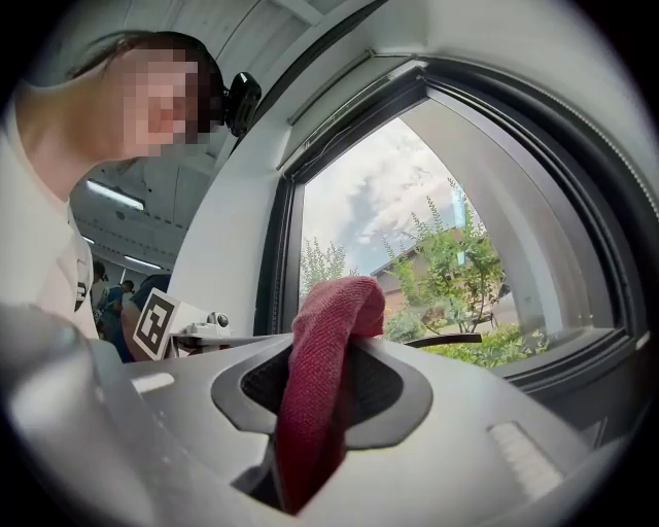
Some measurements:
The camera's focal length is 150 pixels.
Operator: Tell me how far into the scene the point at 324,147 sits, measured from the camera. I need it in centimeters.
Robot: The point at 324,147 sits 52.3 cm from the camera.
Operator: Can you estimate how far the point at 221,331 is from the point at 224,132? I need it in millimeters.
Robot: The segment joining the point at 224,132 and the point at 221,331 has a length of 1924 mm.
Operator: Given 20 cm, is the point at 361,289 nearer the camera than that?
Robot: yes
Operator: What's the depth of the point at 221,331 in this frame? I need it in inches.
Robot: In camera coordinates, the point at 221,331 has a depth of 6.8 in.
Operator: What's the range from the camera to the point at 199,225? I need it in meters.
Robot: The point at 199,225 has a depth from the camera of 0.354 m.
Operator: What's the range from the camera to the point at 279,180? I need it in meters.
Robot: Seen from the camera, the point at 279,180 lies at a depth of 0.663 m.
